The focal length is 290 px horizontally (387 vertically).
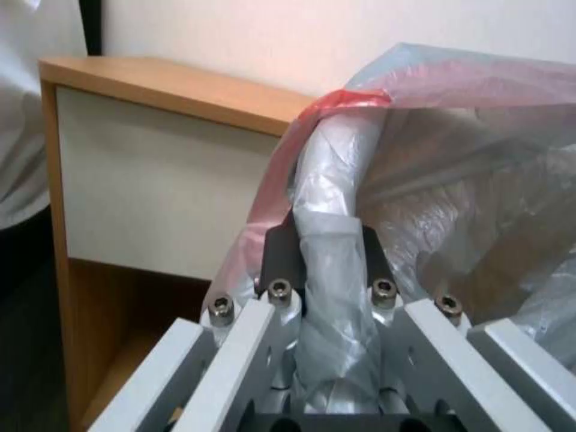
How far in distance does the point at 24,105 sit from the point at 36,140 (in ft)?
0.13

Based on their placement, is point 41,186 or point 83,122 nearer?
point 83,122

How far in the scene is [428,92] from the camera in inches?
3.70

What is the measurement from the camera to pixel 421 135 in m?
0.12

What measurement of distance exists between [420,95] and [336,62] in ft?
1.74

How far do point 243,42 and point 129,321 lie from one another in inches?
17.67

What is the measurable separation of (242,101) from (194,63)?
0.968 feet

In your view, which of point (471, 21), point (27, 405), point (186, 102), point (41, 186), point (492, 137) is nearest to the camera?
point (492, 137)

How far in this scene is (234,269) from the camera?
12.7 cm

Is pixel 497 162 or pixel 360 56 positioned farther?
pixel 360 56

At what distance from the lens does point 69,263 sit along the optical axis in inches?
12.96

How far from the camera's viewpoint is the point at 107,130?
0.28 m

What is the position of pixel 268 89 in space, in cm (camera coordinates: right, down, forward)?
(-3.4, -16.4, 50.8)

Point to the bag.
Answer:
[330,198]

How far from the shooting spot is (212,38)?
55.2 centimetres

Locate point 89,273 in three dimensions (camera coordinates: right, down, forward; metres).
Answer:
(-0.256, 0.056, 0.375)

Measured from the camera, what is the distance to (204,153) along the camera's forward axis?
0.30 m

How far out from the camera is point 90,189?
0.30 meters
